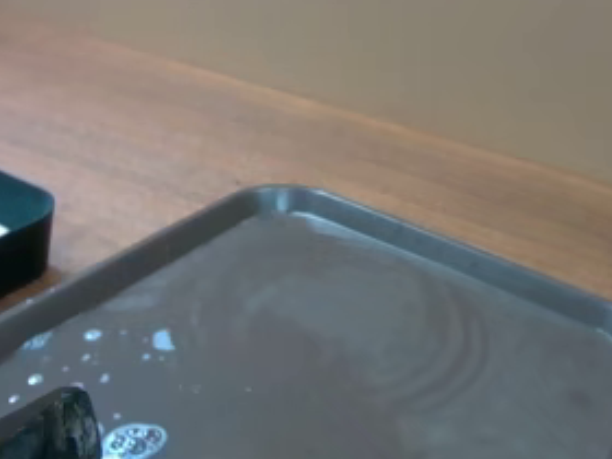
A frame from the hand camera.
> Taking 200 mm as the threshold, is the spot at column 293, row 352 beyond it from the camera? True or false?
True
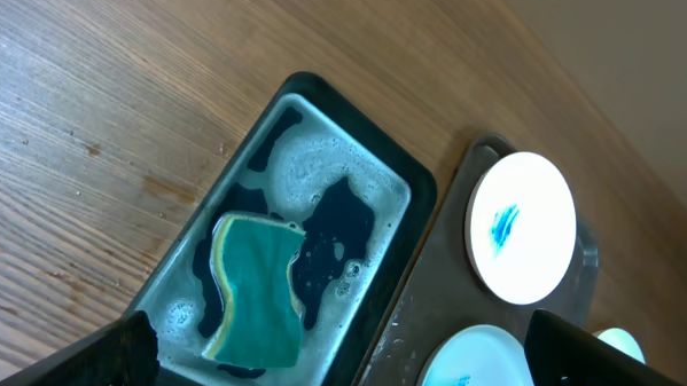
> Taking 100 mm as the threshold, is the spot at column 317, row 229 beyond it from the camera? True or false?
True
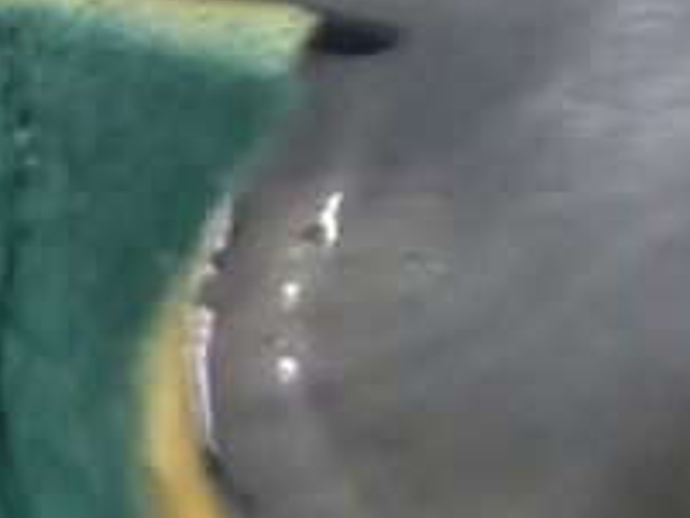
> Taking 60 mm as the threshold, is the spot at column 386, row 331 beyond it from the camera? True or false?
True
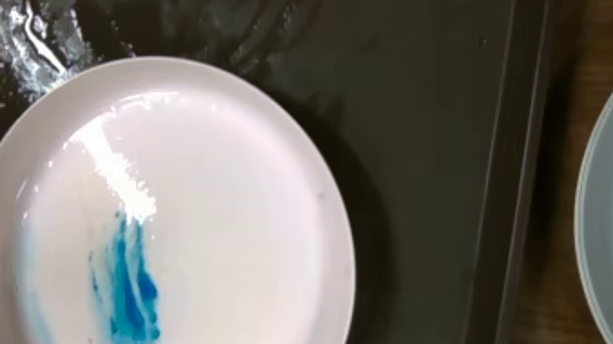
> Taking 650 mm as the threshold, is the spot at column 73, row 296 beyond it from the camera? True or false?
False
